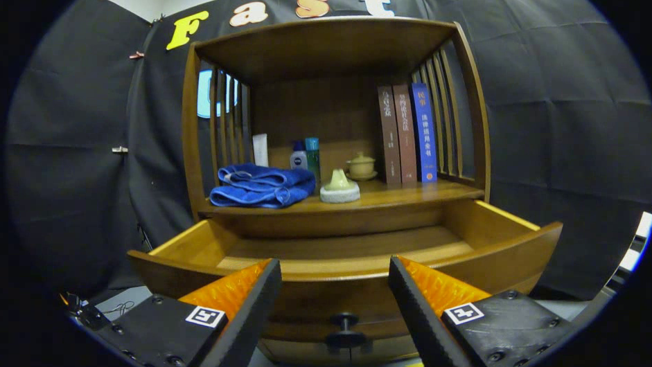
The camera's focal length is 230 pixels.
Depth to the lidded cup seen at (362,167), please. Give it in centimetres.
59.6
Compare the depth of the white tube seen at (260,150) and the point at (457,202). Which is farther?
white tube seen at (260,150)
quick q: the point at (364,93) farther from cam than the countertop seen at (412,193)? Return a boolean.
True
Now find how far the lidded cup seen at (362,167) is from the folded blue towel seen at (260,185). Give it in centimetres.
28.6
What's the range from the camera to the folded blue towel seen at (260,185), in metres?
0.421
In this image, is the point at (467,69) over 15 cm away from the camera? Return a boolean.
True
